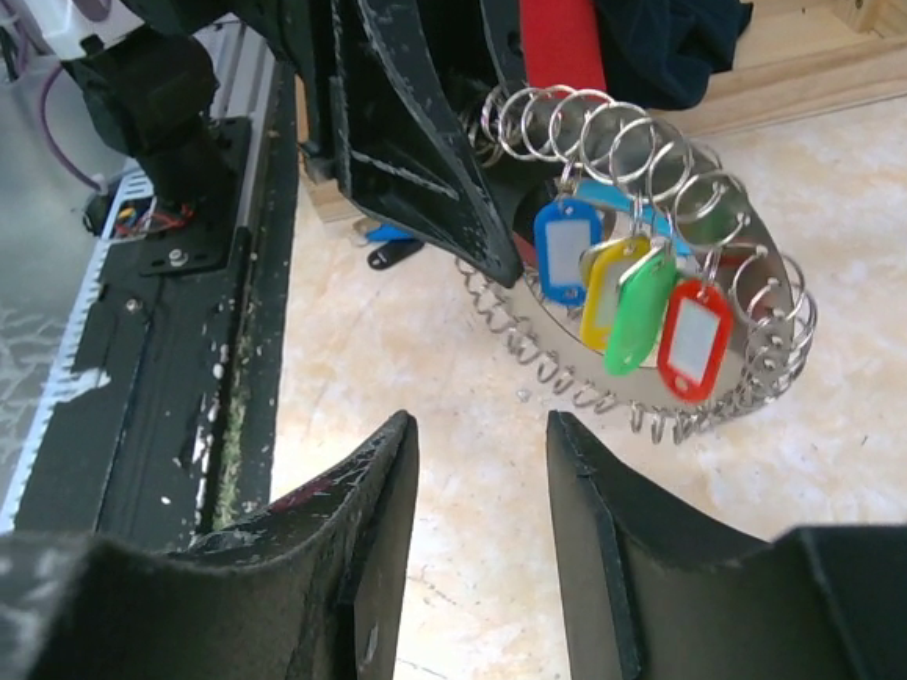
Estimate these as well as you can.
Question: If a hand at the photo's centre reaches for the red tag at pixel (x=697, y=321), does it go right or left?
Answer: Right.

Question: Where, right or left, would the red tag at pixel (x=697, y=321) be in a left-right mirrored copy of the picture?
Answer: Left.

